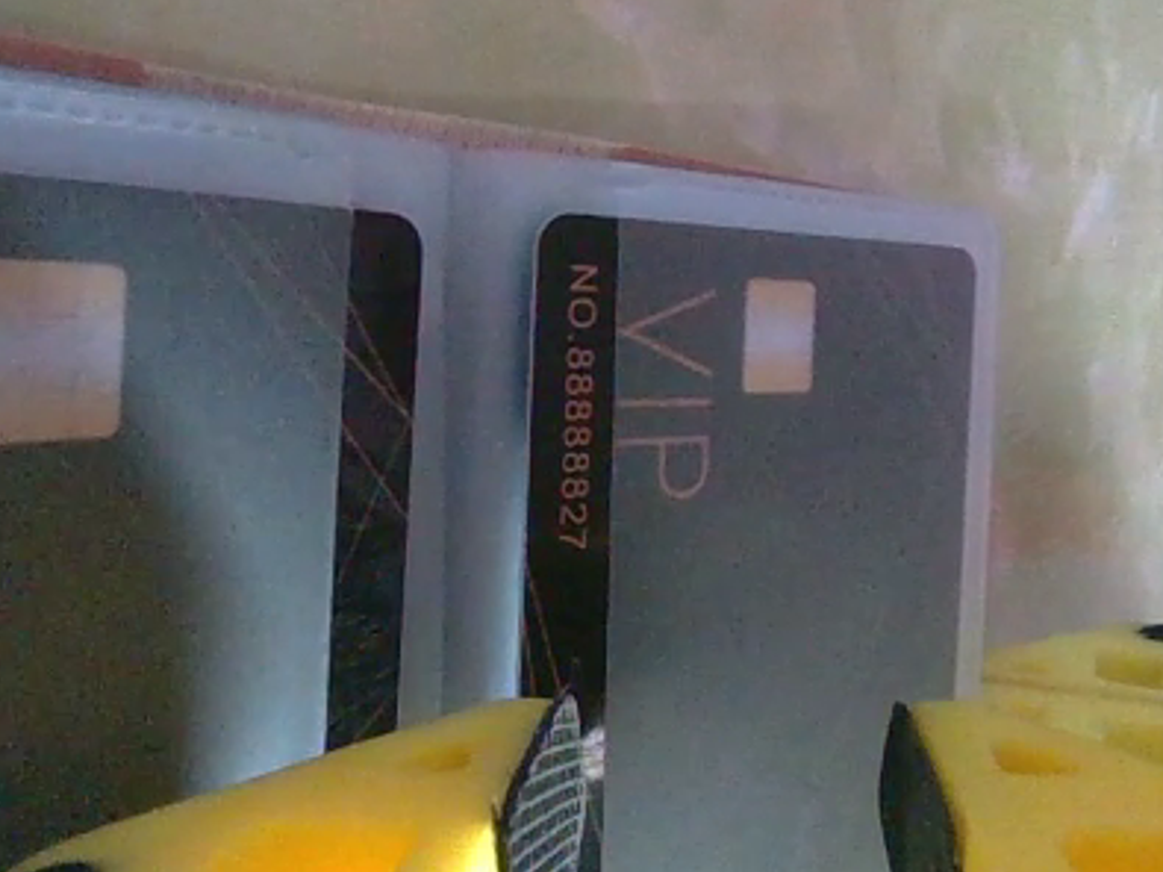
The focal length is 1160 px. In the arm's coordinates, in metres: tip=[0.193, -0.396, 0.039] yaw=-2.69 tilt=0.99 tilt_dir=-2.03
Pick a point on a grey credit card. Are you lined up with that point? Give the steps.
Grey credit card: at (749, 396)
Going straight down, the gripper lands at: (637, 661)
Error right in the picture ≈ 0.013 m
Error up in the picture ≈ 0.024 m
Picture right, in the arm's axes = (cos(yaw), sin(yaw)) = (cos(-2.69), sin(-2.69)) = (-0.900, -0.436)
Picture up, in the arm's axes = (-sin(yaw), cos(yaw)) = (0.436, -0.900)
Move = error right × picture right + error up × picture up = 0.013 × (-0.900, -0.436) + 0.024 × (0.436, -0.900) = (-0.001, -0.027) m
Target = tip + move = (0.193, -0.396) + (-0.001, -0.027) = (0.192, -0.423) m
Distance to move = √((-0.001)² + (-0.027)²) = 0.027 m
Lined up (within 0.02 m)? 0.027 ≥ 0.02, so no
